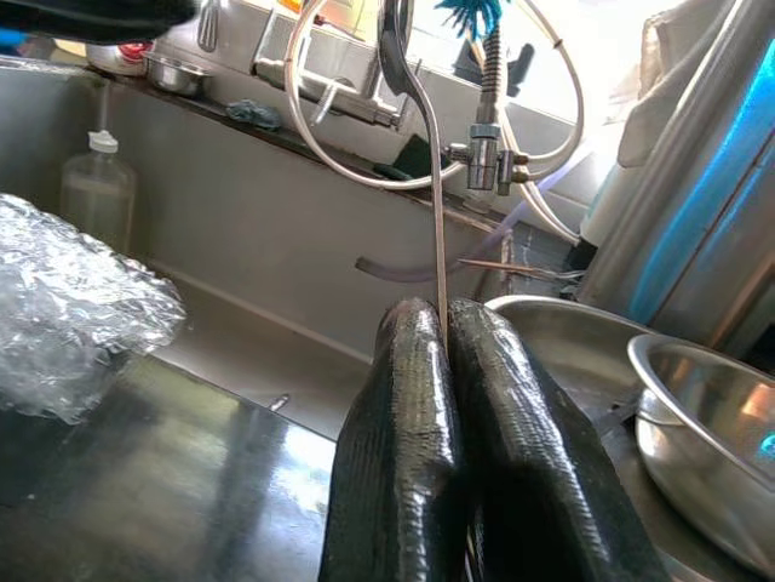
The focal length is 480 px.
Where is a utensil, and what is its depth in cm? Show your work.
Location: (178, 78)
Opposite edges: (146, 68), (203, 84)
Size in the image = √((203 − 146)² + (84 − 68)²) = 59 px
Real size ≈ 7.2 cm
Depth = focal length × real size / size in the image = 480 × 7.2 / 59 = 58.6 cm
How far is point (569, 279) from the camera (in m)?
0.414
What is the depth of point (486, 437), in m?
0.063
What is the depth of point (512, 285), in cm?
37.1
